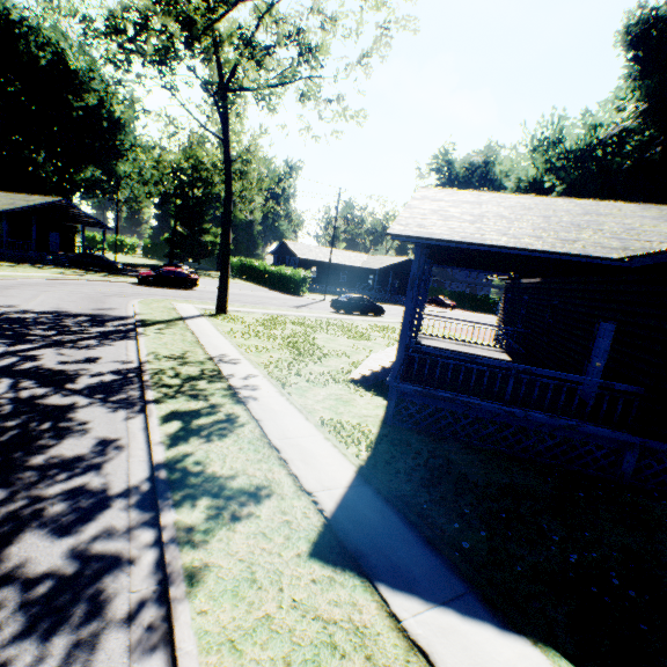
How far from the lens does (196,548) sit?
4.30 m

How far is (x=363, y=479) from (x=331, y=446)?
3.91ft

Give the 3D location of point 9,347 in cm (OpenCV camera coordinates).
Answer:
(-943, 43, 1044)

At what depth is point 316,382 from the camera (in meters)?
11.6

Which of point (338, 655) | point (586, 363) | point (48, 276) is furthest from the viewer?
point (48, 276)

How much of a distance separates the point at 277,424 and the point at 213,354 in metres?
5.62

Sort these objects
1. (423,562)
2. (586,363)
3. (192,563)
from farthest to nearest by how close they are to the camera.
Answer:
(586,363), (423,562), (192,563)

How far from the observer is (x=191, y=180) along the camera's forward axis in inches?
2120

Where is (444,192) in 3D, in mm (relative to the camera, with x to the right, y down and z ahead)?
(3594, -4584, 12328)

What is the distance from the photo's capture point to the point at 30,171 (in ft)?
152

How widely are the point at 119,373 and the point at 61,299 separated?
42.3ft

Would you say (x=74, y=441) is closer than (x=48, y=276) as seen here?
Yes

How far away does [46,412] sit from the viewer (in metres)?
7.11

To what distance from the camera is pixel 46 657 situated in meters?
3.04

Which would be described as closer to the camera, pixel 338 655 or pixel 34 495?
pixel 338 655

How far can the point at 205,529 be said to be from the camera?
461cm

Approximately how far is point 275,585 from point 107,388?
6.91 meters

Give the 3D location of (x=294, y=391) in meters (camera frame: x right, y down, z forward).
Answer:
(-1.12, 1.68, 10.48)

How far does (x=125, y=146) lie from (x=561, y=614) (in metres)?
79.5

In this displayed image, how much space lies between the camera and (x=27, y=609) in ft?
11.1

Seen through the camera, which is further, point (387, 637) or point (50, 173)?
point (50, 173)

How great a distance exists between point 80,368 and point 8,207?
3506cm

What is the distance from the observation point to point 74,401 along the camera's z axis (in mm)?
7791
